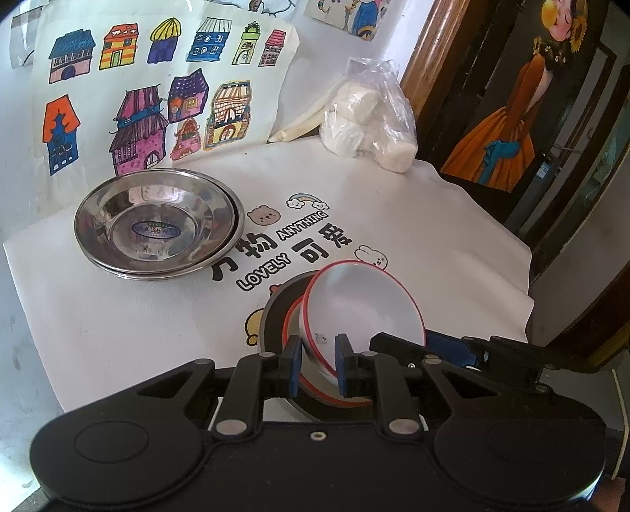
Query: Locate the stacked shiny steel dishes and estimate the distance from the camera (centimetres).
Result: (157, 225), 26.1 centimetres
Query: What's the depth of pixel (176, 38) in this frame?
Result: 21.6 centimetres
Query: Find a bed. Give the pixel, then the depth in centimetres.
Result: can't see any bed
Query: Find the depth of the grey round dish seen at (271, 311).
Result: 19.0 centimetres
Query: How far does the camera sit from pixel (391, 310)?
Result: 19.4 centimetres
